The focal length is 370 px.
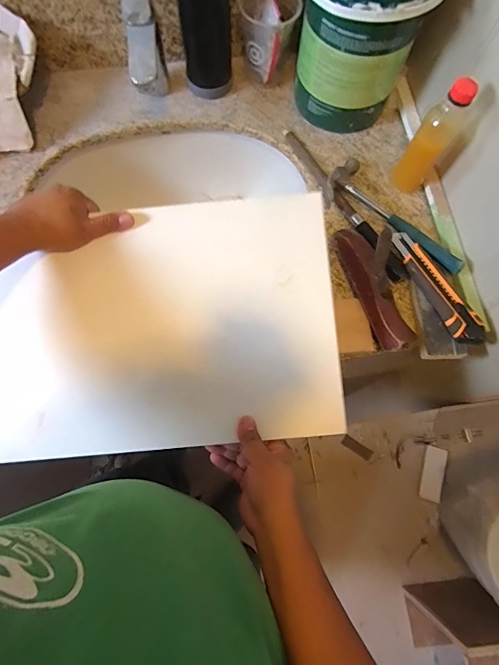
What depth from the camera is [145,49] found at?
1.750ft

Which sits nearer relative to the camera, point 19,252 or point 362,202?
point 19,252

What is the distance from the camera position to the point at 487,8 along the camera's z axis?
47.5 cm

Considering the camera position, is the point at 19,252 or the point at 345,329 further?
the point at 345,329

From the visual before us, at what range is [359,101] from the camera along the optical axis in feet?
1.937

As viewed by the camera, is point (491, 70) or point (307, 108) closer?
point (491, 70)

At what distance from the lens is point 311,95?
615 mm

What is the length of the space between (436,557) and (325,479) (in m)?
0.418

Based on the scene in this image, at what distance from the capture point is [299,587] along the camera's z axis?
1.188 feet

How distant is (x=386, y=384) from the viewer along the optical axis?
0.970m

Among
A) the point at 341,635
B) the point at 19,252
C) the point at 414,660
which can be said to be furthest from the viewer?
the point at 414,660

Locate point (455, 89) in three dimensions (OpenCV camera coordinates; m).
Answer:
(0.258, -0.305, 0.468)

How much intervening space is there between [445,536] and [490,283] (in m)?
1.089

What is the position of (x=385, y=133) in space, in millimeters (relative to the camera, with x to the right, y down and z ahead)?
(240, -352, 660)

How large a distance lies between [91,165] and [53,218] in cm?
28.5

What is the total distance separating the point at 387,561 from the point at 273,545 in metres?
1.122

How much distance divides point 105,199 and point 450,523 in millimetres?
1390

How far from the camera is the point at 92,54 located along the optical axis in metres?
0.652

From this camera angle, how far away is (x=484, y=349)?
560 millimetres

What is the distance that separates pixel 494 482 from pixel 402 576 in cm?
51.6

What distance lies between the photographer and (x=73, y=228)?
44.5 centimetres

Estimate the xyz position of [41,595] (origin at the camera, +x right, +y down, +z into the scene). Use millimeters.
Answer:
(-117, 148, 210)

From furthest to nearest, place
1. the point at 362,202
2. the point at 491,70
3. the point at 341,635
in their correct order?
the point at 362,202 → the point at 491,70 → the point at 341,635
